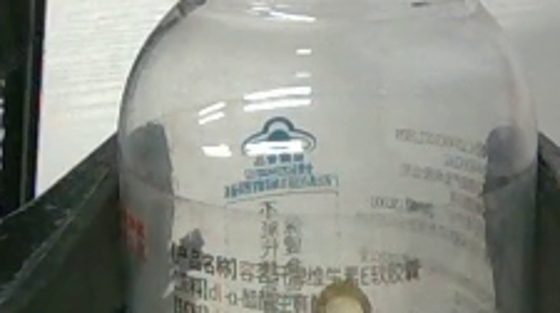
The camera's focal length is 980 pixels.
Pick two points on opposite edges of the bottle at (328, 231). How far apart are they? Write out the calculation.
Real span ≈ 4.7 cm
Edges: (125, 231), (531, 231)
Span in the image = 531 − 125 = 406 px
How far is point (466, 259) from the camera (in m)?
0.104
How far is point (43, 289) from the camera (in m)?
0.086
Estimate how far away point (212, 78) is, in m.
0.104
